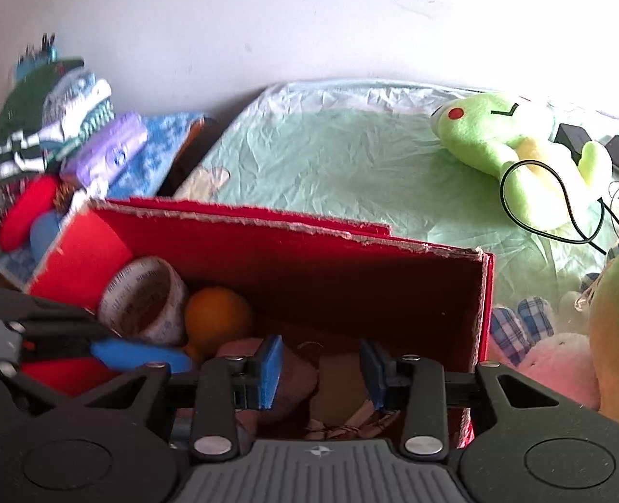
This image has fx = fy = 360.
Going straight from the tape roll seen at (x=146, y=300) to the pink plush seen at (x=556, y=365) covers 35 centimeters.
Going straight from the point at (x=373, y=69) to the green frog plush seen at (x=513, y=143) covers 30 centimeters.
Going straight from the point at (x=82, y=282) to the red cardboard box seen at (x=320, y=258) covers 21 centimeters.
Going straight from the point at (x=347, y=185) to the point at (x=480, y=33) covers 31 centimeters.
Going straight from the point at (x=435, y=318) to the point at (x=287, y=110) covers 42 centimeters.
